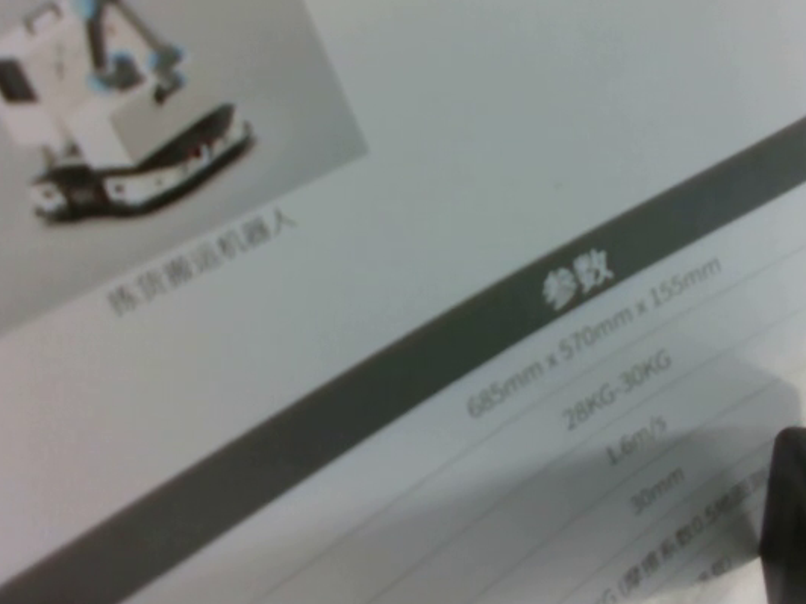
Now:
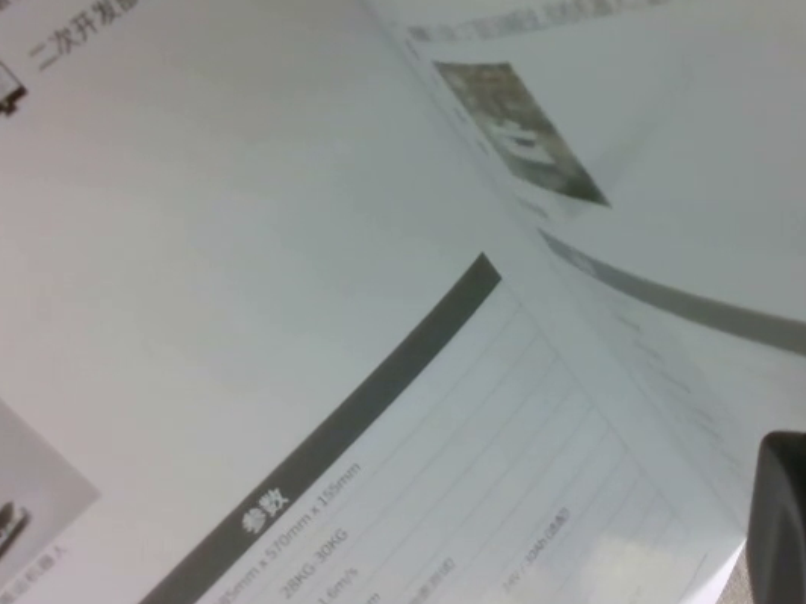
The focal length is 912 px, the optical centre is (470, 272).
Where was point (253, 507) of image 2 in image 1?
[564, 267]
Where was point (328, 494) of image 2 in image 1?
[666, 291]
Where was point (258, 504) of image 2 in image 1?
[571, 265]
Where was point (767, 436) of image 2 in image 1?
on the gripper
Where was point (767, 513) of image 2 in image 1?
on the gripper
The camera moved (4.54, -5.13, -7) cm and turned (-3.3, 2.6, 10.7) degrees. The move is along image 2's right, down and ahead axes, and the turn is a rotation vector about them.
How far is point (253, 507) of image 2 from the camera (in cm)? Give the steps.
Match in image 1: (564, 267)
Lens distortion: small
Without the rotation = (564, 267) rotated by (3.3, -2.6, -10.7) degrees = (515, 201)
Parallax in y = 201 - 507 = -306 px
Pixels from centre = 201 - 272 = -71 px
Depth = (focal length * move down - pixels from centre * move ahead) / parallax = (912 * (-5.13) - (-71) * (-7)) / (-306) = (-4678.56 - 497) / (-306) = -5175.56 / (-306) = 16.9 cm
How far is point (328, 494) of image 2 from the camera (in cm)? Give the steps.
Match in image 1: (666, 291)
Lens distortion: small
Without the rotation = (666, 291) rotated by (3.3, -2.6, -10.7) degrees = (619, 206)
Parallax in x = 619 - 328 = 291 px
Pixels from centre = 619 - 470 = 149 px
Depth = (focal length * move right - pixels from centre * move ahead) / parallax = (912 * 4.54 - 149 * (-7)) / 291 = (4140.48 - (-1043)) / 291 = 5183.48 / 291 = 17.8 cm
